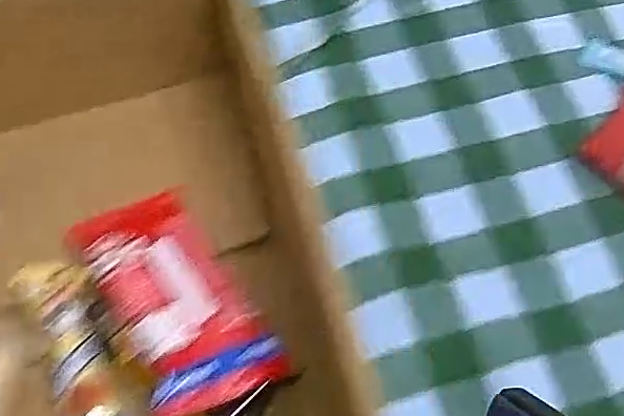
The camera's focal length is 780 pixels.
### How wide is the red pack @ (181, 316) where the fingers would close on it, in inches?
About 2.5 in.

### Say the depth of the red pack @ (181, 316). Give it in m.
About 0.361 m.

